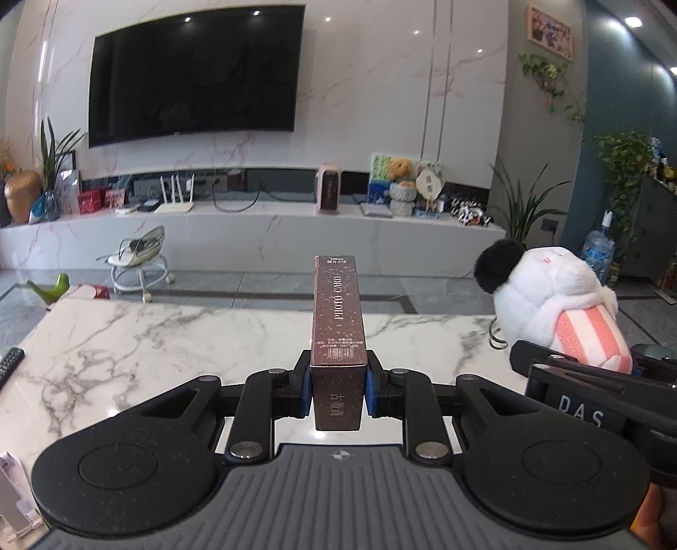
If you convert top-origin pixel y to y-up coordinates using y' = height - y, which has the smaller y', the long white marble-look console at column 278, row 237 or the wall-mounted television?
The long white marble-look console

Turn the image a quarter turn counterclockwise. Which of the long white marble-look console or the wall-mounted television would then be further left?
The wall-mounted television

